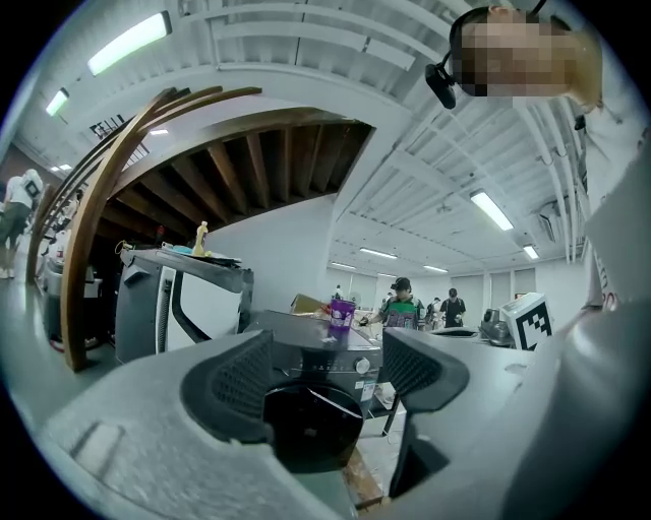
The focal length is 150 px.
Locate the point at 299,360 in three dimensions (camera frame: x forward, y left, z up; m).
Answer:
(0.504, 0.103, -0.389)

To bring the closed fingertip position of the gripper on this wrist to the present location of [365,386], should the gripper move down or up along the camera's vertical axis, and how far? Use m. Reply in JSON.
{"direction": "down", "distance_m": 0.511}

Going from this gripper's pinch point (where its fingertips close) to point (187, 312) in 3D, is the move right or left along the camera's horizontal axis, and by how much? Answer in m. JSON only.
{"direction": "left", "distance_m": 0.639}

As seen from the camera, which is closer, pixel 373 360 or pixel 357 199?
pixel 373 360

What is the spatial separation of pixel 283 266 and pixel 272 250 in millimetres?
258

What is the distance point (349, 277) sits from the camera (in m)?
6.410

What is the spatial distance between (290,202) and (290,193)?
0.453 ft

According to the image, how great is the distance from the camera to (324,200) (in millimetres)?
2224

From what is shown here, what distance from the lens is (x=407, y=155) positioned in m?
1.388

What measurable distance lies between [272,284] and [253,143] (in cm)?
154.4

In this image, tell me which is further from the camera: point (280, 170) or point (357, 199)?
point (357, 199)

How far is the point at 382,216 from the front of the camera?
2.862 metres

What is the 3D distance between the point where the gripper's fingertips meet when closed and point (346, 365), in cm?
58.1

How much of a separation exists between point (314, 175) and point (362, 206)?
1.213 m

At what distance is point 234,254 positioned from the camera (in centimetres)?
179.5

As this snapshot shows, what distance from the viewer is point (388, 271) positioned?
570.1 centimetres

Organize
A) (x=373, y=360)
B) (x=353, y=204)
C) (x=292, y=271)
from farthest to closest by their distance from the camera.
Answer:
(x=353, y=204), (x=292, y=271), (x=373, y=360)

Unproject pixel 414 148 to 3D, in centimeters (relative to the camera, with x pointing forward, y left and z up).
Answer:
(134.0, -95.0, 117.1)

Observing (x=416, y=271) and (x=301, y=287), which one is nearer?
(x=301, y=287)

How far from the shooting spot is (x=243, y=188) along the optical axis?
147.4 cm

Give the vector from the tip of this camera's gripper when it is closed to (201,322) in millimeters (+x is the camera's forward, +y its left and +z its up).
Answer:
(454, 588, -256)

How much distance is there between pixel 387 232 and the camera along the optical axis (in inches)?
134.33

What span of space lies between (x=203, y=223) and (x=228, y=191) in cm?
67.5

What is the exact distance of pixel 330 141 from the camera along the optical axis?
1.276 m

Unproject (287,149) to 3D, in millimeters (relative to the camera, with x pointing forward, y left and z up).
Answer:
(1124, 335, 898)

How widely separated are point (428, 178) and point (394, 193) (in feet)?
2.422

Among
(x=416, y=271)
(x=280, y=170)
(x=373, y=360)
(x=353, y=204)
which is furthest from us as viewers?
(x=416, y=271)
